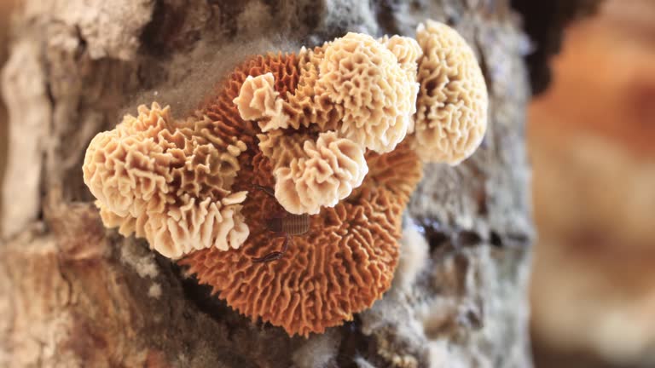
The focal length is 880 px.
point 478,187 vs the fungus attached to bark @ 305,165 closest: the fungus attached to bark @ 305,165
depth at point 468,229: 8.8 cm
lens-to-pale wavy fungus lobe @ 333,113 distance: 6.4 cm
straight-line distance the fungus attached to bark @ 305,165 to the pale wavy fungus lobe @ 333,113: 0.4 cm
